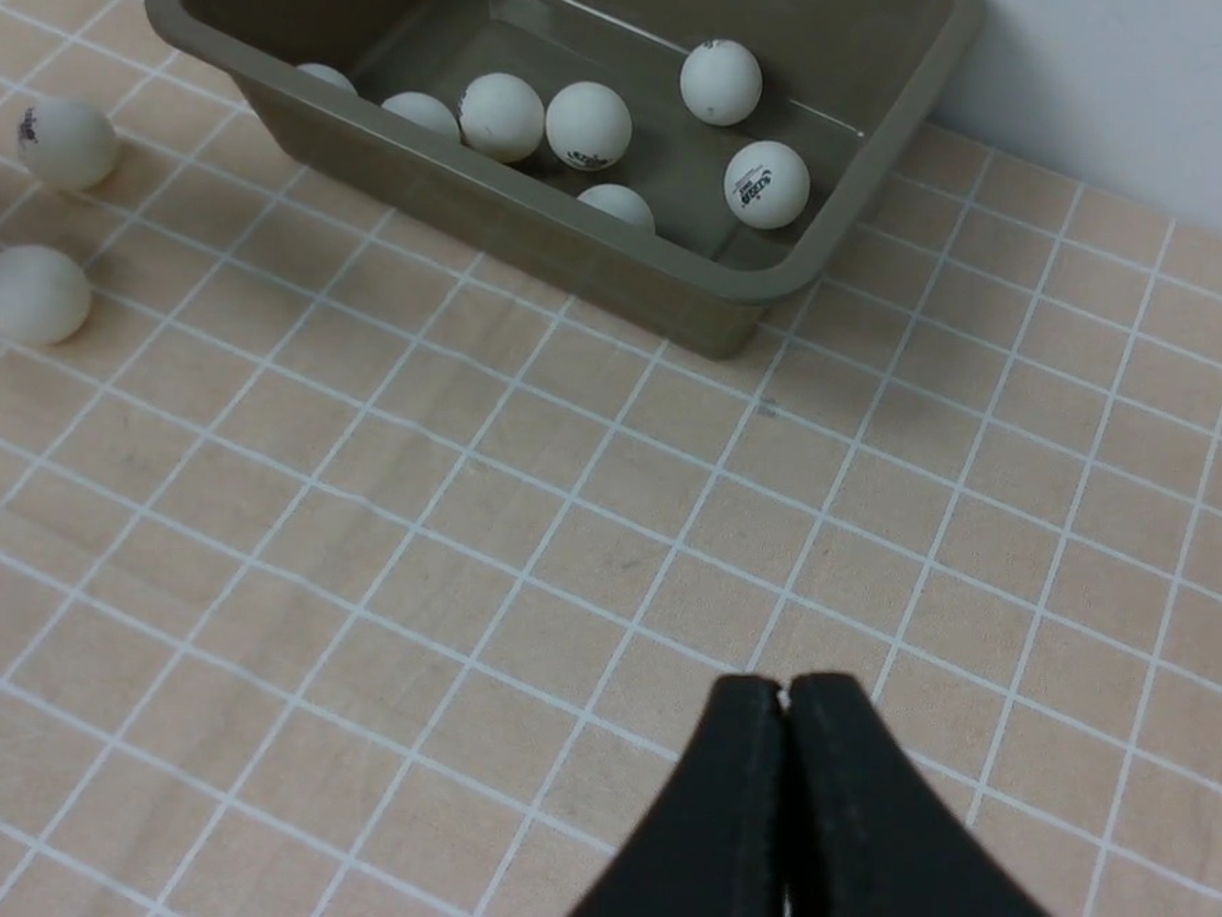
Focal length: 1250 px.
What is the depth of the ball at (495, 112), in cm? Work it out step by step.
Actual size ≈ 4.0 cm
Edge pixels: (462, 96), (542, 136)
Size in pixels = √((542 − 462)² + (136 − 96)²) = 89 px
Distance from the camera = focal length × actual size ÷ size in pixels = 1250 × 4.0 ÷ 89 = 56.2 cm
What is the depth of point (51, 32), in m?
0.616
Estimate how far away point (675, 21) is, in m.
0.646
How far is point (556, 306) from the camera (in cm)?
56.0
